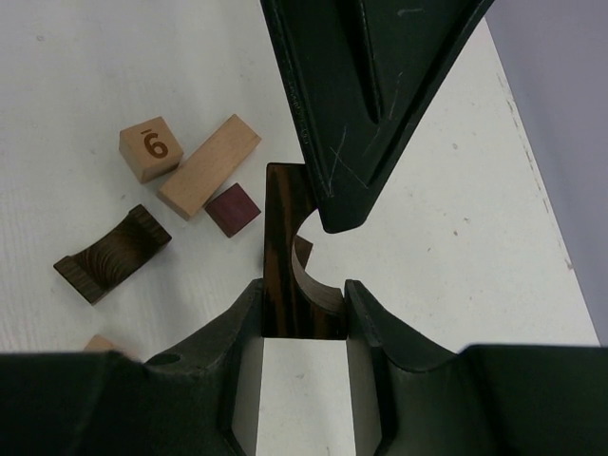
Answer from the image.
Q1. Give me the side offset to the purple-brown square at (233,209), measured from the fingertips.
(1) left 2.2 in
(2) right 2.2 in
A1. 1

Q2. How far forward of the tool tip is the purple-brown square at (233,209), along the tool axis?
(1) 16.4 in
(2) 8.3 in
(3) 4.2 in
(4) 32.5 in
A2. 3

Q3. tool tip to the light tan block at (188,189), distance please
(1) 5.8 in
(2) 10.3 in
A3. 1

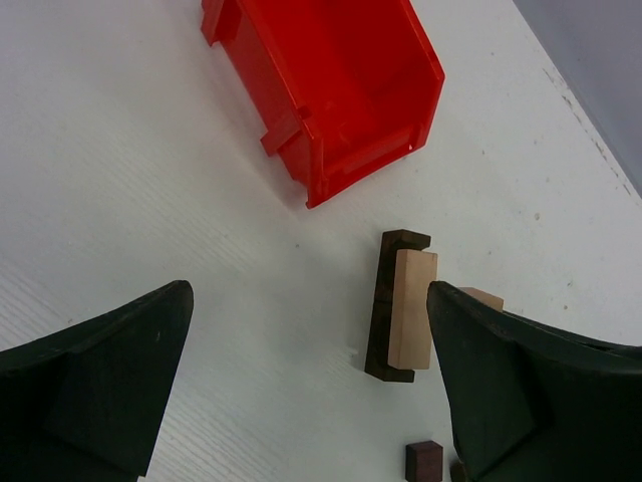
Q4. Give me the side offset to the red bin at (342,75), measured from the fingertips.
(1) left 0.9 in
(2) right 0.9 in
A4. 2

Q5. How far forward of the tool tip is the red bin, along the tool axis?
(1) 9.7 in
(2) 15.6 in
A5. 1

